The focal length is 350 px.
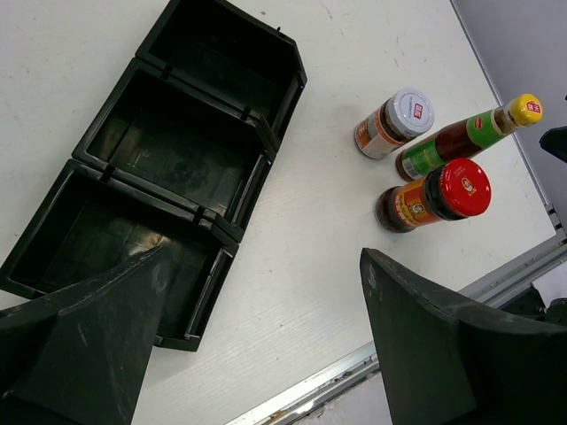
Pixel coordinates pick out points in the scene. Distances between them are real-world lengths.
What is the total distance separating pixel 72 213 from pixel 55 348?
0.313 metres

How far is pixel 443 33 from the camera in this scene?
0.618 m

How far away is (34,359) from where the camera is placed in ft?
0.224

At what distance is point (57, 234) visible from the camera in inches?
12.98

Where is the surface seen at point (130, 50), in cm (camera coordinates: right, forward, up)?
(-18.0, 42.4, 20.3)

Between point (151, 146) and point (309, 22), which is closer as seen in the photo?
point (151, 146)

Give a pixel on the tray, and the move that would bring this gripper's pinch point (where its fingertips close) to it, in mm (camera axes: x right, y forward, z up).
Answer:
[151, 150], offset (-141, 256, 93)

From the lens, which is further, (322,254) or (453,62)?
(453,62)

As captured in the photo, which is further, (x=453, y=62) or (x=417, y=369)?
(x=453, y=62)

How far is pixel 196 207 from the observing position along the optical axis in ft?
1.086

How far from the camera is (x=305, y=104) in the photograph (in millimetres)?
491

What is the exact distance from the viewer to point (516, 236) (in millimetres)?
572

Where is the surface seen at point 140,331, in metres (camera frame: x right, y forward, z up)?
(-0.047, 0.118, -0.040)

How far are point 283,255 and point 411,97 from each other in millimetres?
252

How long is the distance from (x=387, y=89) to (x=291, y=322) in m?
0.386

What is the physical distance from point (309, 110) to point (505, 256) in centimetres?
39.2

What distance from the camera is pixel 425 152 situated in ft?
1.515

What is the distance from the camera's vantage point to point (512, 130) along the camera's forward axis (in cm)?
37.2
